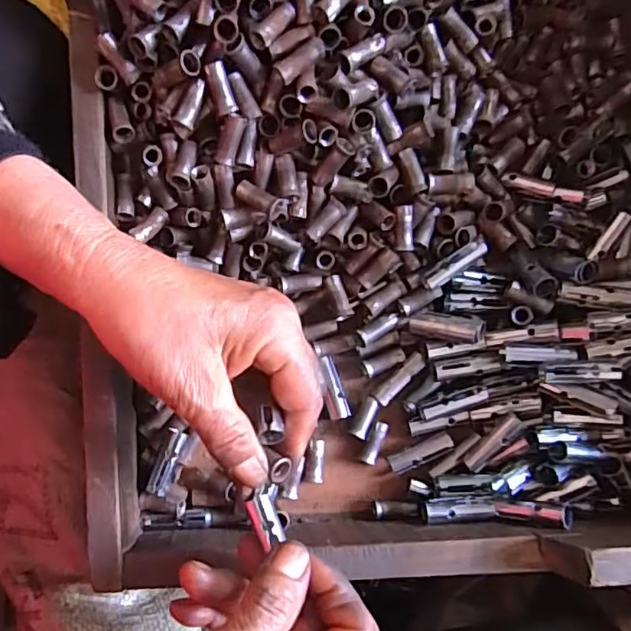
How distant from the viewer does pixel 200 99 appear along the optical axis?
29.7 cm

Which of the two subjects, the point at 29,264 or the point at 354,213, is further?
the point at 354,213

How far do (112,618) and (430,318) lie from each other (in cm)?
24.4

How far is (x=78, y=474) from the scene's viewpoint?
32.0 cm

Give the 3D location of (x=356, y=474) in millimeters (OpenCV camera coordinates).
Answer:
(24, 94, 341)

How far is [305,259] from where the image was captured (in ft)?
1.125

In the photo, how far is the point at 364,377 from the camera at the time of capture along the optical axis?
0.349 metres

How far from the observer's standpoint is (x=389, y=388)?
1.110 feet

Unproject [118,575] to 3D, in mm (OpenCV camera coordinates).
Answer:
(-96, 127, 269)

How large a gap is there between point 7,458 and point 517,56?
0.384 meters

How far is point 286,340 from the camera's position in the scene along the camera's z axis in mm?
244

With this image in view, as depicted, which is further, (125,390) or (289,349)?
(125,390)

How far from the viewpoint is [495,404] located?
1.099 feet

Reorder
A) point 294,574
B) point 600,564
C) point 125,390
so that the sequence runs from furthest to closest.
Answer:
point 125,390 > point 600,564 > point 294,574

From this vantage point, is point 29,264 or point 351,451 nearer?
point 29,264

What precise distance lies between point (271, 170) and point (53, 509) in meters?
0.226

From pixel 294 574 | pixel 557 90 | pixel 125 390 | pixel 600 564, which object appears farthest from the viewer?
pixel 557 90

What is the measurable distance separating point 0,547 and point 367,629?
0.222 metres

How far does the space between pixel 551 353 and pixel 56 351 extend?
280mm

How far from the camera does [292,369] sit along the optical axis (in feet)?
0.810

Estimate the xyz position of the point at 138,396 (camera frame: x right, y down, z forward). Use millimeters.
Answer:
(-102, 47, 328)

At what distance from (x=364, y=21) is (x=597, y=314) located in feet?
0.630

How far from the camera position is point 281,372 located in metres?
0.247
